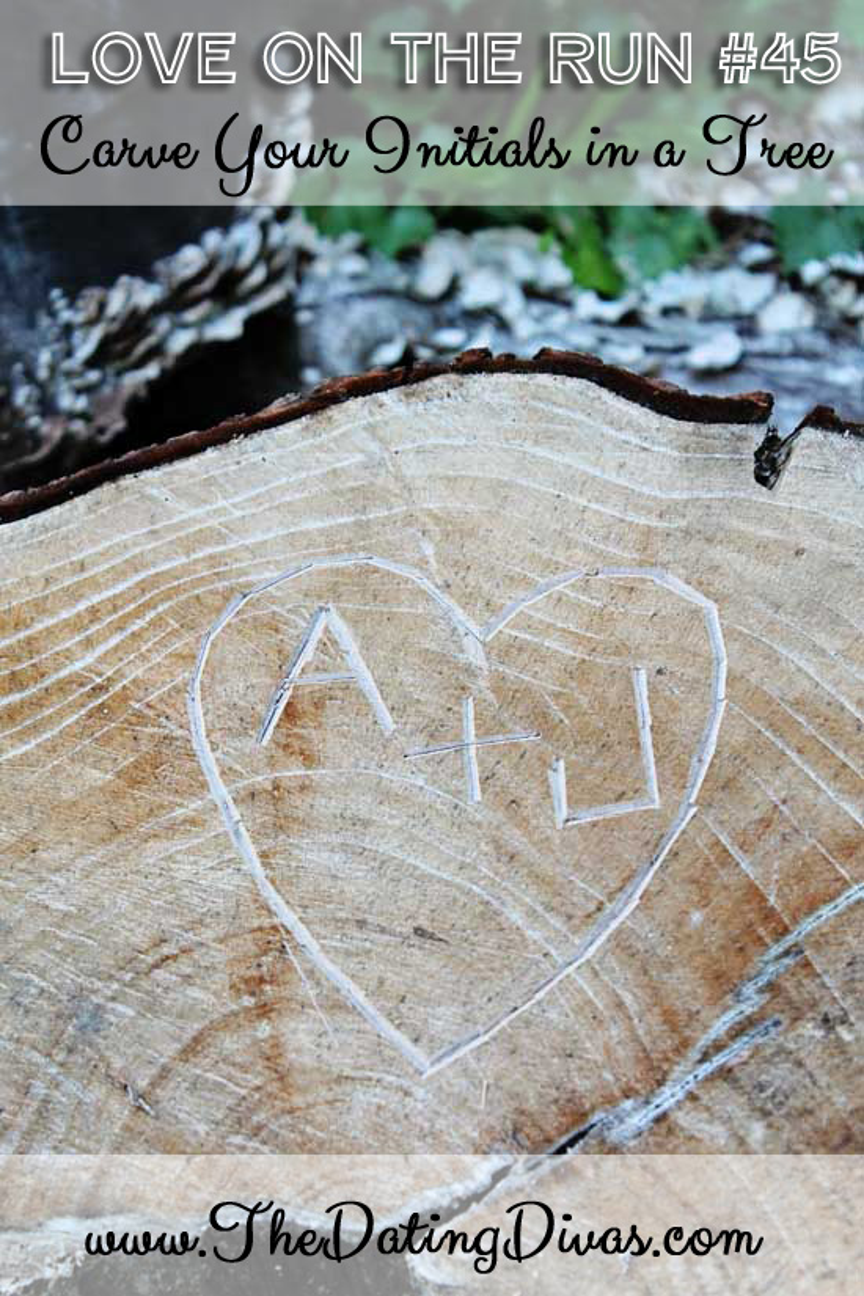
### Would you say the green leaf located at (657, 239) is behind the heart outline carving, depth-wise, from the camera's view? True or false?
True

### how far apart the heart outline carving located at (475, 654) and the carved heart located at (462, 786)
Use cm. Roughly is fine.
4 centimeters

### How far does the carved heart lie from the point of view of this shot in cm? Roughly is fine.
57 centimeters

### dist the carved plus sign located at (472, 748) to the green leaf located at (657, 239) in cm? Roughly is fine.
27 centimeters

